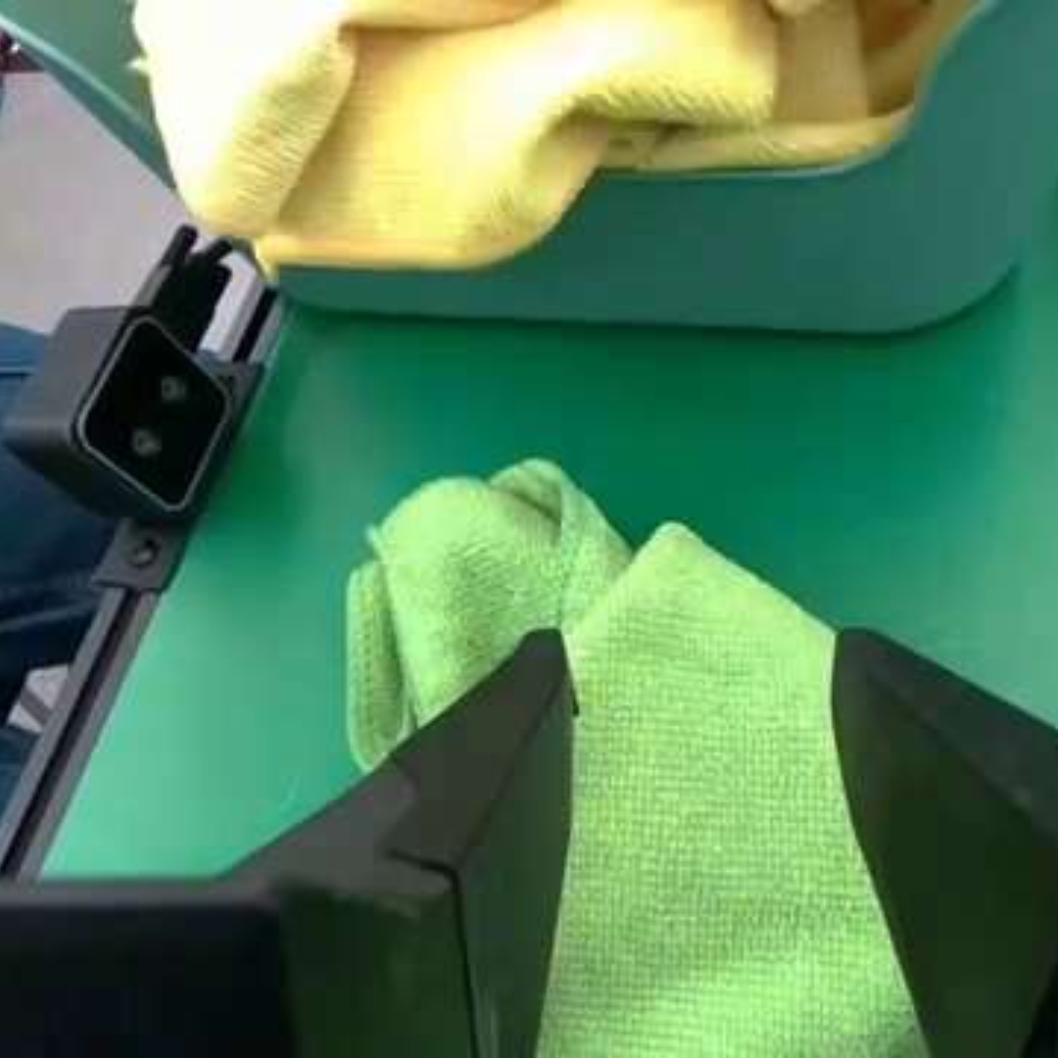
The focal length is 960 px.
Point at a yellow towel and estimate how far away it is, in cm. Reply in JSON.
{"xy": [389, 130], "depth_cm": 21.2}
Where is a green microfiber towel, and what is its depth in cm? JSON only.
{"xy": [721, 938], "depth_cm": 18.6}
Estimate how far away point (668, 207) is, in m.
0.225
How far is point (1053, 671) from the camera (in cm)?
21.8
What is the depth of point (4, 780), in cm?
44.1
